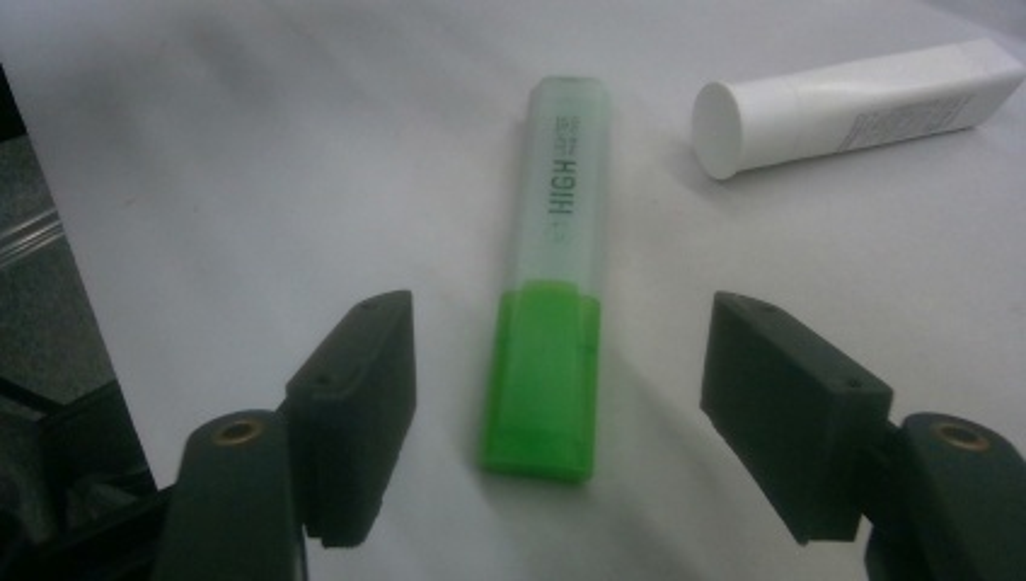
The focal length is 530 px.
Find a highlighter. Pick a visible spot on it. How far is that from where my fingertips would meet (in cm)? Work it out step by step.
Where the fingertips would meet: pixel (553, 321), depth ≈ 11.2 cm
Highlighter: pixel (557, 204), depth ≈ 13.5 cm
Forward = object depth − fingertip depth = 13.5 − 11.2 = 2.3 cm
Right of the fingertips ≈ 0.3 cm
Down from the fingertips ≈ -2.9 cm
Distance = √(forward² + right² + down²) = √(2.3² + 0.3² + (-2.9)²) = 3.7 cm
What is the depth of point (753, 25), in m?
0.195
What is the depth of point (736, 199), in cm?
15.1
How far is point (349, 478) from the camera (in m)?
0.066
